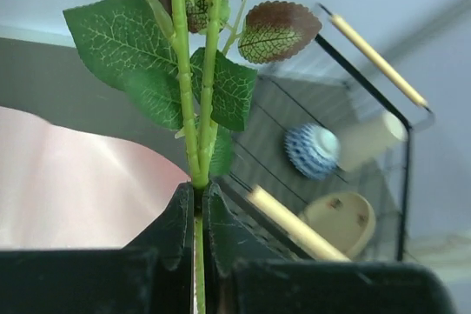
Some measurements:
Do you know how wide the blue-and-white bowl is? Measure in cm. The blue-and-white bowl has a width of 10.2 cm.
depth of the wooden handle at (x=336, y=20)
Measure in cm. The image puts the wooden handle at (x=336, y=20) at a depth of 62.3 cm.
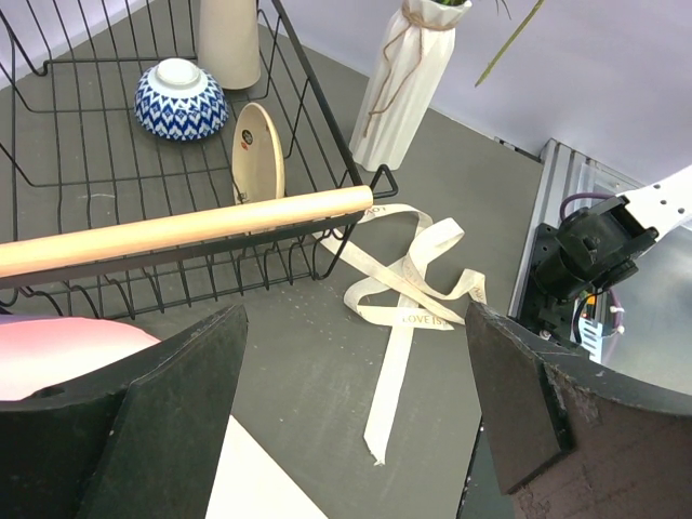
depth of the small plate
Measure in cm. The image puts the small plate at a depth of 48.0 cm.
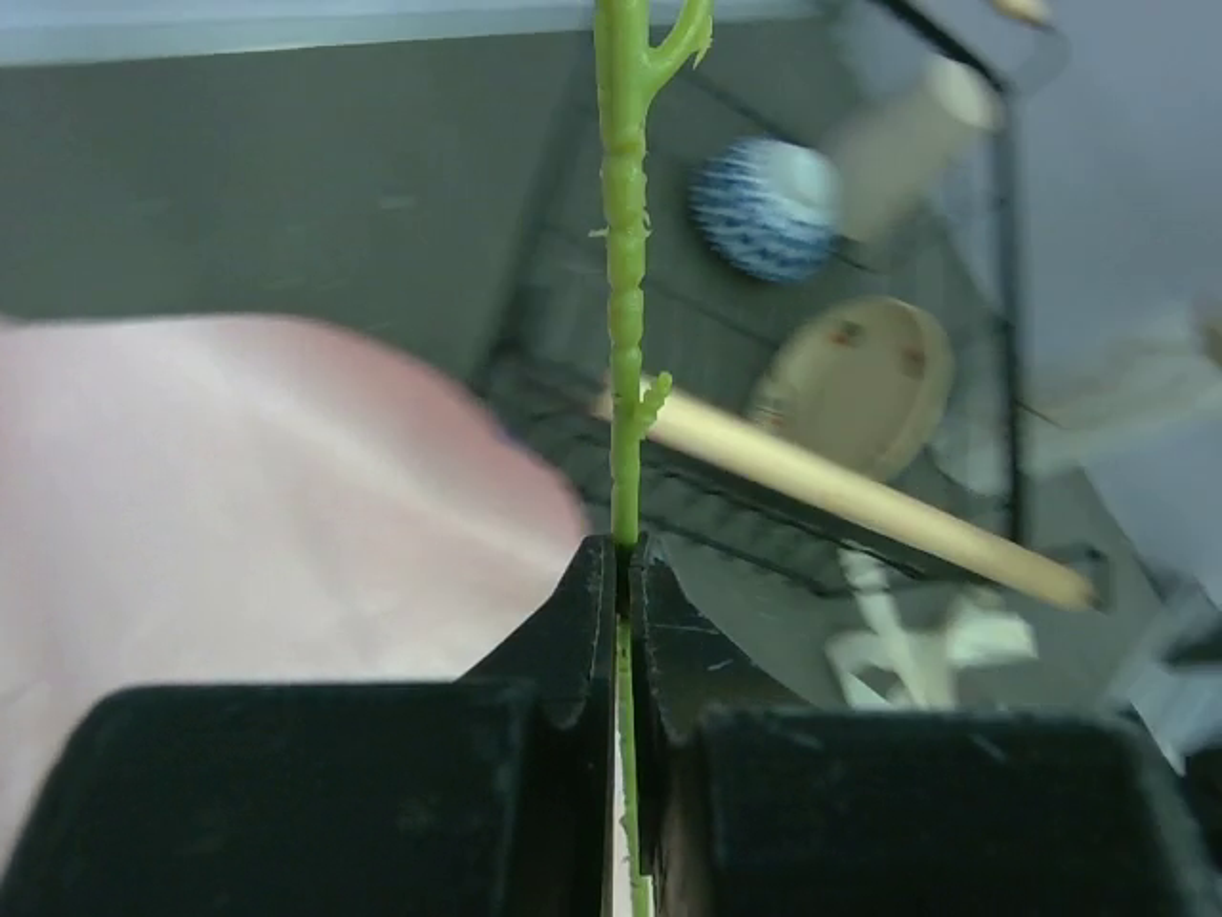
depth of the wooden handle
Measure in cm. The image puts the wooden handle at a depth of 27.5 cm.
